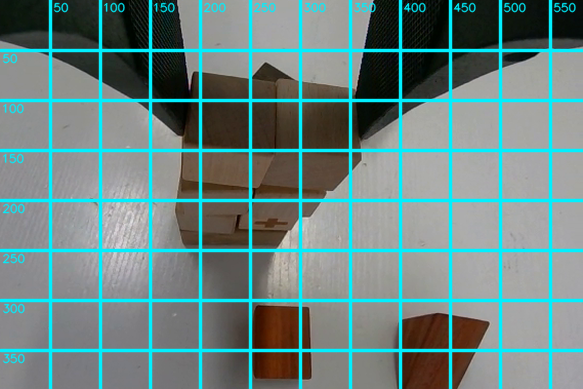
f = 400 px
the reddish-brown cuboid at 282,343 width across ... 0.031 m
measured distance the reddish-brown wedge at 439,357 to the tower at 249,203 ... 0.135 m
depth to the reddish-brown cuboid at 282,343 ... 0.209 m
